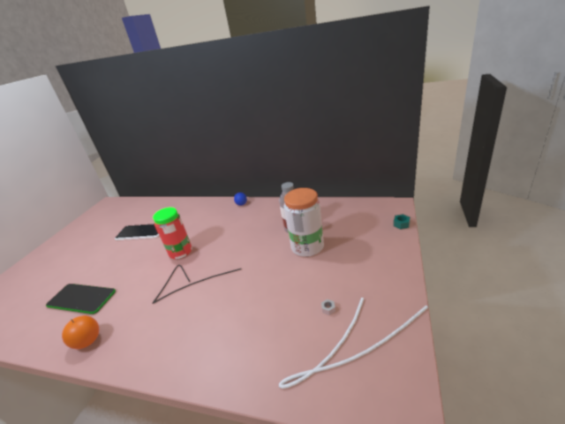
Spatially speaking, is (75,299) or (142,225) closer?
(75,299)

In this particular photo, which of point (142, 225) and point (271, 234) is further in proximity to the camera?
point (142, 225)

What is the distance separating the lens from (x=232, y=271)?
0.776 meters

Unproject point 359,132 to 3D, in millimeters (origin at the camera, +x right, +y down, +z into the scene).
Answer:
(229, -237, 942)

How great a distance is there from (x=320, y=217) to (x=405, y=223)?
0.770ft

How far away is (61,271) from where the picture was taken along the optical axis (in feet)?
2.911

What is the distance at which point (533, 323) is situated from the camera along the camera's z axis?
3.940ft

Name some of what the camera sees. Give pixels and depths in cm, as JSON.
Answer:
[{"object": "phone", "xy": [81, 299], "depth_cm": 76.6}, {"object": "jar", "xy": [304, 222], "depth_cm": 72.2}]

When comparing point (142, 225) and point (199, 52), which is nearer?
point (199, 52)

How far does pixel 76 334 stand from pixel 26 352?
15.4 cm

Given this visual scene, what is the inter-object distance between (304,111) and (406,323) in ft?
2.122

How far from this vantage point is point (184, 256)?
849 mm

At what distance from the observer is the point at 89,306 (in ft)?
2.433

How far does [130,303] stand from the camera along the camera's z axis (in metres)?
0.740

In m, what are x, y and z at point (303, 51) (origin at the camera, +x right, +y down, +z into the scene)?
(0.056, -0.434, 0.861)

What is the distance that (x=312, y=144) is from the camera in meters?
1.002

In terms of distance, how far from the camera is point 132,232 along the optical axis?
3.243ft

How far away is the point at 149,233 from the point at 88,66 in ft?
1.975
